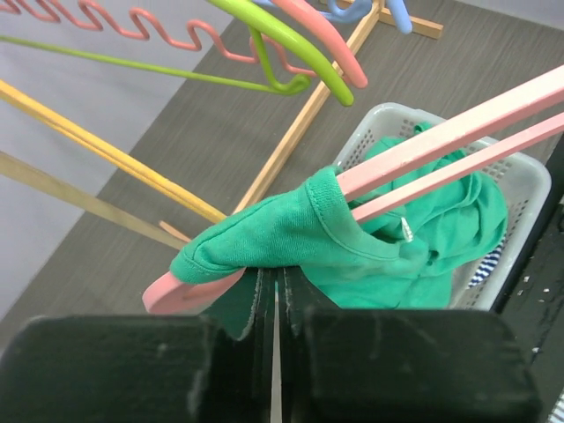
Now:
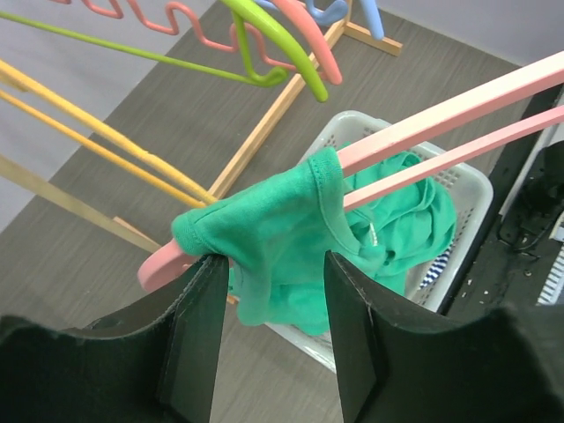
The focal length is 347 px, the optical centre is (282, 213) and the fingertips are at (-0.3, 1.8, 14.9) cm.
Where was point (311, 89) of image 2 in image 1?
[335, 95]
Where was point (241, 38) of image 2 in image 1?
[259, 50]
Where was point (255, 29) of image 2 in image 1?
[272, 40]
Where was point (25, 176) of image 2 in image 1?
[71, 194]
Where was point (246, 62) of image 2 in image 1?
[267, 72]
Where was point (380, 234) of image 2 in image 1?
[421, 231]
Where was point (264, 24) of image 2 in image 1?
[281, 35]
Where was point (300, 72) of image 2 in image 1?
[323, 80]
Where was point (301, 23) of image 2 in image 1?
[320, 32]
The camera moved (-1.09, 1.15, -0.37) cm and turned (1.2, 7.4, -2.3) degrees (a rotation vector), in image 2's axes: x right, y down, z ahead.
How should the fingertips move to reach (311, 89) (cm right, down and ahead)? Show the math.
Match in image 1: (335, 95)
Lens distortion: small
Corrected for the turn = (335, 95) rotated by (-1.2, -7.4, 2.3) degrees = (294, 106)
Shift in x = 294 - 311 = -17 px
Pixels from centre = 294 - 282 = 12 px
Depth = (focal length × move right - pixels from centre × move ahead) / shift = (347 × (-1.09) - 12 × (-0.37)) / (-17) = (-378.23 - (-4.44)) / (-17) = -373.79 / (-17) = 22.0 cm
Right of the camera = (x - centre x) × depth / focal length = (311 - 282) × 22.0 / 347 = 1.8 cm
Down from the camera = (y - centre y) × depth / focal length = (89 - 213) × 22.0 / 347 = -7.9 cm
From the fingertips = (right, down, depth) - fingertips = (1.8, -7.9, 22.0) - (-0.3, 1.8, 14.9) = (2.1, -9.7, 7.1) cm
Between the fingers? no
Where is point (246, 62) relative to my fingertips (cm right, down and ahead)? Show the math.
Match in image 1: (267, 72)
Lens distortion: small
Corrected for the turn = (267, 72) rotated by (-1.2, -7.4, 2.3) degrees = (228, 77)
Shift in x = 228 - 246 = -18 px
Pixels from centre = 228 - 282 = -54 px
Depth = (focal length × move right - pixels from centre × move ahead) / shift = (347 × (-1.09) - (-54) × (-0.37)) / (-18) = (-378.23 - 19.98) / (-18) = -398.21 / (-18) = 22.1 cm
Right of the camera = (x - centre x) × depth / focal length = (246 - 282) × 22.1 / 347 = -2.3 cm
Down from the camera = (y - centre y) × depth / focal length = (62 - 213) × 22.1 / 347 = -9.6 cm
From the fingertips = (right, down, depth) - fingertips = (-2.3, -9.6, 22.1) - (-0.3, 1.8, 14.9) = (-2.0, -11.4, 7.2) cm
Between the fingers? no
